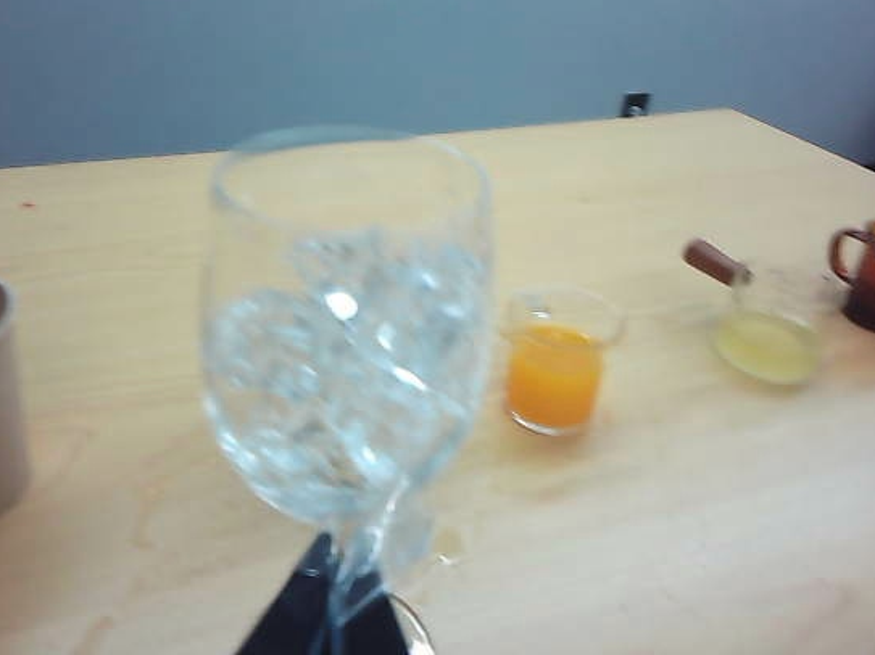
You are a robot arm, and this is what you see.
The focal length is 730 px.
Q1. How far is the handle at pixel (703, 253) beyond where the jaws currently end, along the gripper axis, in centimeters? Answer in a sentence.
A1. Along the gripper's pointing direction, the handle at pixel (703, 253) lies ahead of the fingertips by 37.2 centimeters.

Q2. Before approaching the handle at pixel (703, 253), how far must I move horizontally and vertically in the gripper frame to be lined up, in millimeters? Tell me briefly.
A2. Move 202 millimeters right and 148 millimeters down.

